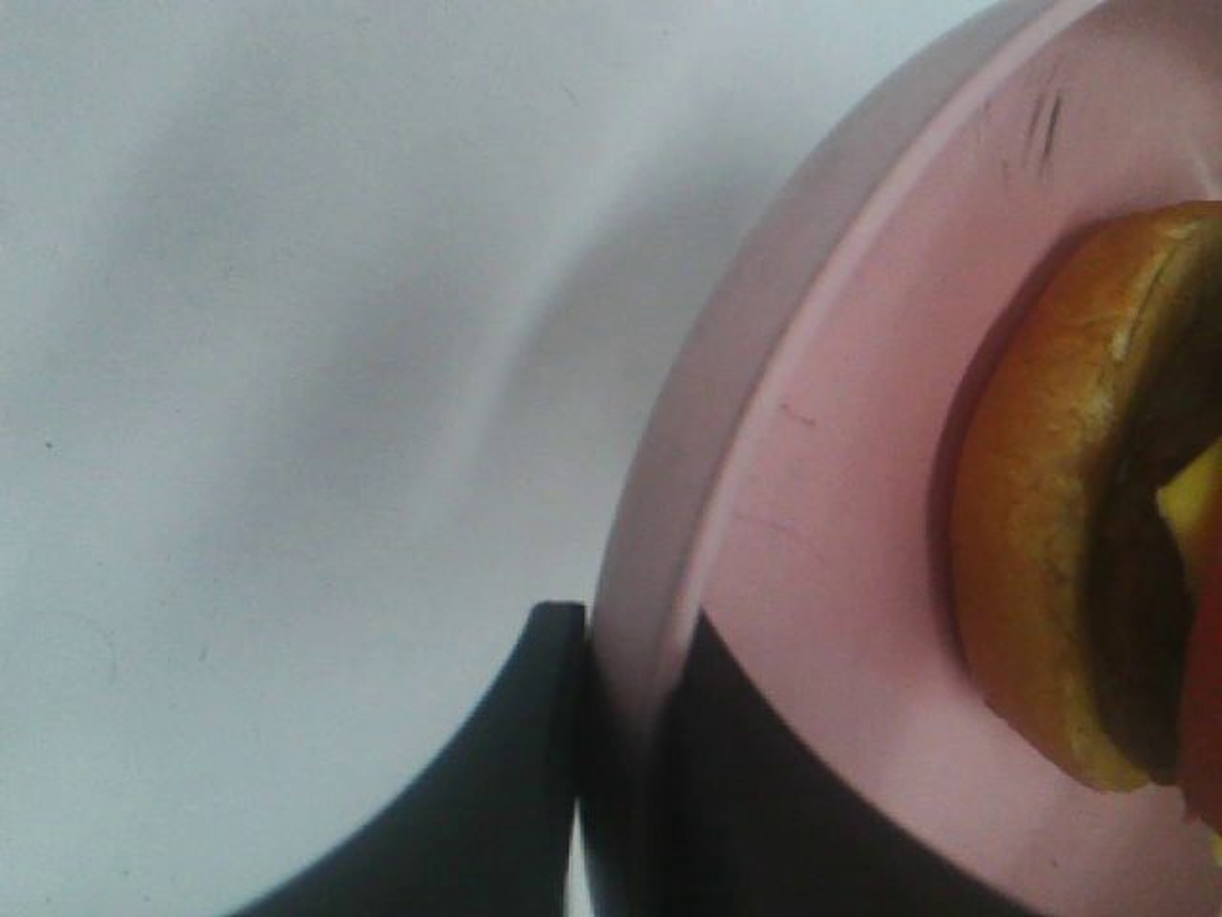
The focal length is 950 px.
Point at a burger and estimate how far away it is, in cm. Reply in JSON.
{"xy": [1089, 518], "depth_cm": 13.6}
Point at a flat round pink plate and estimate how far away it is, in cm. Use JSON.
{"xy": [841, 480], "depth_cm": 13.6}
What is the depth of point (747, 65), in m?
0.265
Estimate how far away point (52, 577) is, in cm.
17.9
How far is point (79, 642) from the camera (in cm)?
18.3
